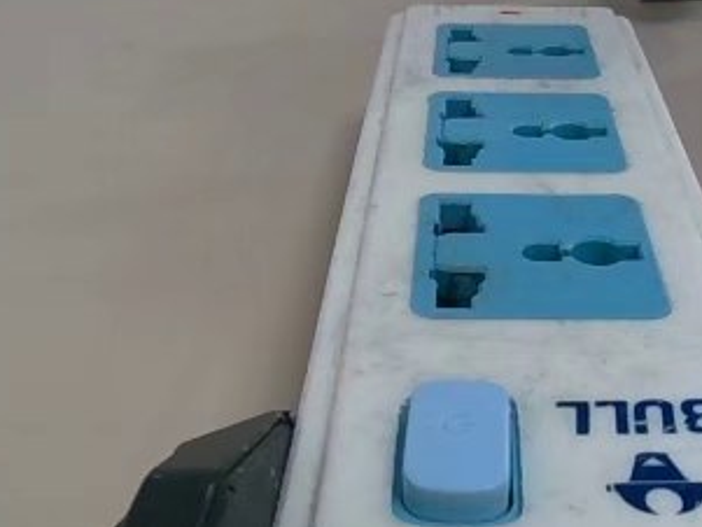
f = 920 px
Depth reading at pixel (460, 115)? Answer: ~0.176 m.
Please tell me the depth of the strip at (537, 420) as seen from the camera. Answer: ~0.095 m.
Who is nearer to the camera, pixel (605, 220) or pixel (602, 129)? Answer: Pixel (605, 220).
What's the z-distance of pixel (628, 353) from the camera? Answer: ~0.104 m.
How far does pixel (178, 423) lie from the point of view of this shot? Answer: ~0.142 m.
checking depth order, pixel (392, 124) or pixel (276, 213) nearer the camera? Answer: Pixel (392, 124).
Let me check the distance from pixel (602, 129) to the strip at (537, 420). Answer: ~0.083 m.
